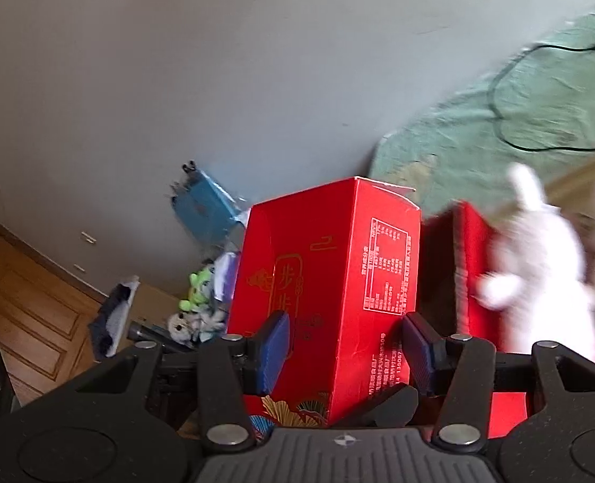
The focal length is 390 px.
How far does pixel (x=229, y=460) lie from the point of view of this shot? ~52mm
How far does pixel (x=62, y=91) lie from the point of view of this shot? ~931mm
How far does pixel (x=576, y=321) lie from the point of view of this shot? ~198mm
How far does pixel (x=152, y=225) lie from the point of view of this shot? ~1362mm
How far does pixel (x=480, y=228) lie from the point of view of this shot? ~297mm
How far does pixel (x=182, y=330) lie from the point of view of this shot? ~1196mm
